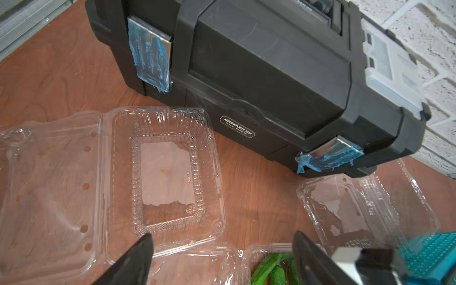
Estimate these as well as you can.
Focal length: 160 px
- Going 20 cm along the direction the fingers point: short of the toolbox @ (271, 73) still?
- no
- sideways offset the toolbox @ (271, 73) vs gripper
Give it in centimeters. Reply in plain English.
- Roughly 4.5 cm to the right.
- To aim the TCP right at the toolbox @ (271, 73), is that up or down in the image? Reply in plain English.
- Head up to aim at the toolbox @ (271, 73).
